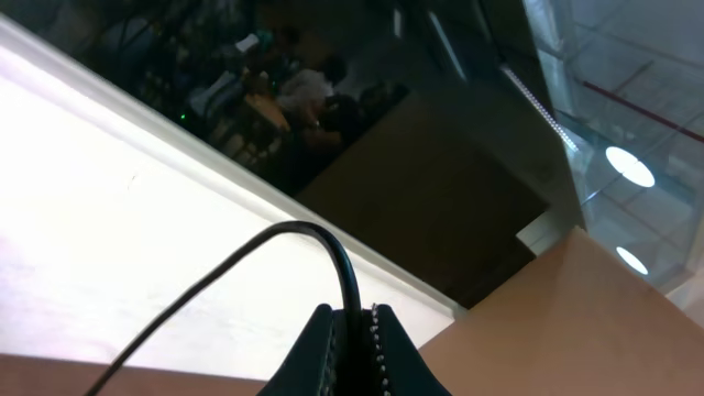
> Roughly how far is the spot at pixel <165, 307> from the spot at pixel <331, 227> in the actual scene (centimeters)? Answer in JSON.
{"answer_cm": 28.1}
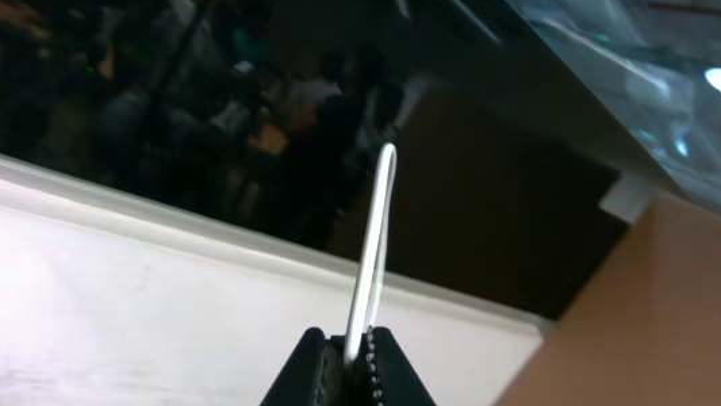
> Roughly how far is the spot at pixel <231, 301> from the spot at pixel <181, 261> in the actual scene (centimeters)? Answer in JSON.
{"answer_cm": 9.3}
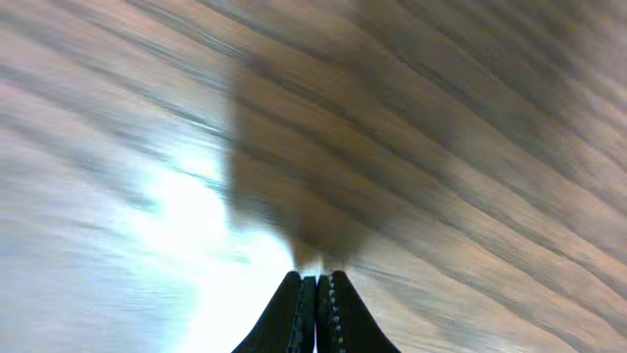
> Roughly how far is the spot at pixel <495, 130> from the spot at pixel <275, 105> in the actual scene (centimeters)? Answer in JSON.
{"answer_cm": 6.4}
